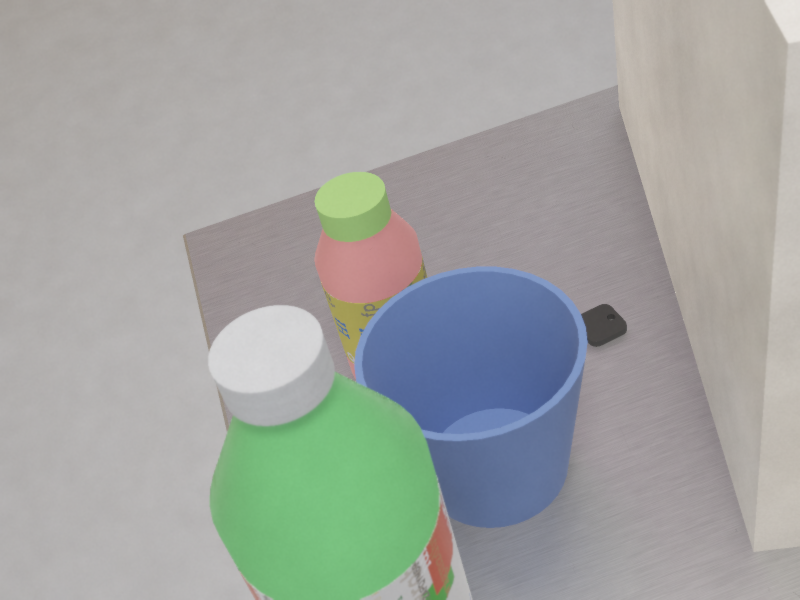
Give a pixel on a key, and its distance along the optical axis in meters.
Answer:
[603,325], 0.485 meters

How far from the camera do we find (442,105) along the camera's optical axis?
83.75 inches

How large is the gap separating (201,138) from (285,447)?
79.66 inches

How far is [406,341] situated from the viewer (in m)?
0.429

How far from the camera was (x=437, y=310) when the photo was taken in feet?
1.414

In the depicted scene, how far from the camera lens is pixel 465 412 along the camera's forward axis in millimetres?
461

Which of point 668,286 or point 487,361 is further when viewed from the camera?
point 668,286

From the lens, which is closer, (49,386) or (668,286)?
(668,286)

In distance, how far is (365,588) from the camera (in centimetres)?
28.8

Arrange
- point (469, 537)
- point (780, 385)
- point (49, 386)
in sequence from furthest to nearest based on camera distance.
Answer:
point (49, 386)
point (469, 537)
point (780, 385)

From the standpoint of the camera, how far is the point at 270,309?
274 mm

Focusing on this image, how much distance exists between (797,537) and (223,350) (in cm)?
23.9

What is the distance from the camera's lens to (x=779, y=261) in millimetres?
291

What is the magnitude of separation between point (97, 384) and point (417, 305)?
141.8 centimetres

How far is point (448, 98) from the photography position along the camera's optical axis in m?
2.141

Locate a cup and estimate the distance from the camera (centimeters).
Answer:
[481, 381], 45.4 centimeters

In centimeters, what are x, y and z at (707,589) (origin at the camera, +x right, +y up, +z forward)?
(11.4, -10.7, 38.6)

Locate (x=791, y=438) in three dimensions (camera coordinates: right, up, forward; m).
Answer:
(0.130, -0.046, 0.346)

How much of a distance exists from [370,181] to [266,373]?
192mm
